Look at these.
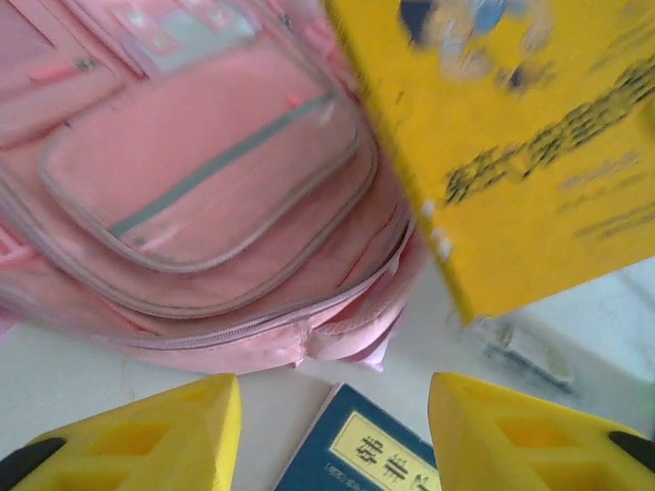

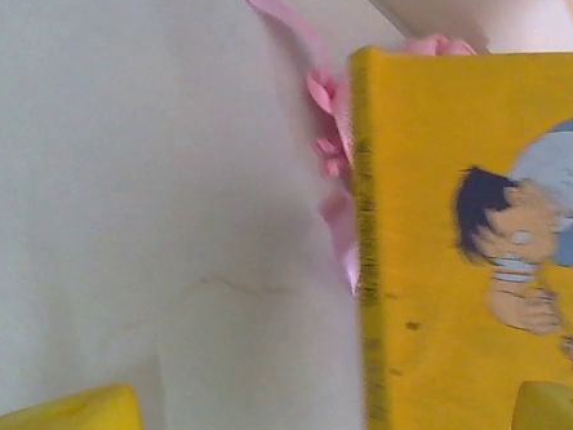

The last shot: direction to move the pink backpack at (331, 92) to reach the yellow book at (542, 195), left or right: right
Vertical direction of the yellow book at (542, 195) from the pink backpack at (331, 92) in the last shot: down
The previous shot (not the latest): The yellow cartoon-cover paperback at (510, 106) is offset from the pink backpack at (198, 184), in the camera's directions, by 166 millimetres right, 23 millimetres up and 82 millimetres back.
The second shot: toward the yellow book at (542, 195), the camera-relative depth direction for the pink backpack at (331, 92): closer
